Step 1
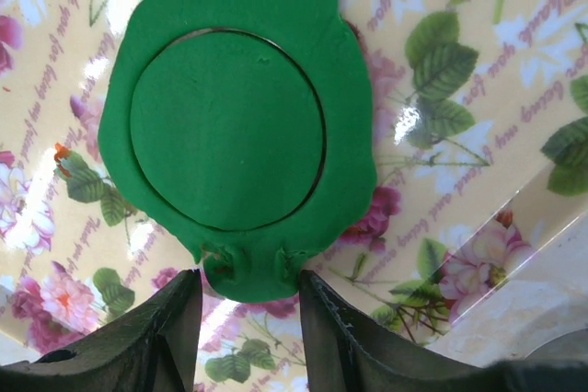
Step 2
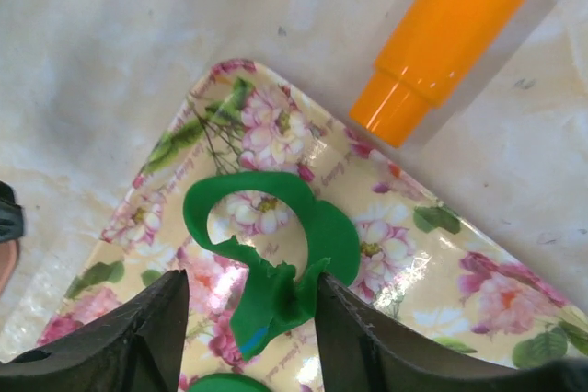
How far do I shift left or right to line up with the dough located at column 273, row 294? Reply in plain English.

Measured sideways from the fingers, the position of the dough located at column 273, row 294 is 1 cm to the right.

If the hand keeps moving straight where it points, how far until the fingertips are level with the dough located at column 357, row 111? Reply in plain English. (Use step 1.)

In the gripper's forward direction, the gap from the tips to the dough located at column 357, row 111 measures 2 cm.

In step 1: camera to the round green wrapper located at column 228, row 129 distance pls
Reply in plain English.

Measured from the camera, the round green wrapper located at column 228, row 129 is 13 cm away.

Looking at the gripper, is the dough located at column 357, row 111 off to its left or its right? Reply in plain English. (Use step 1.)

The lateral correction needed for the dough located at column 357, row 111 is to the right.

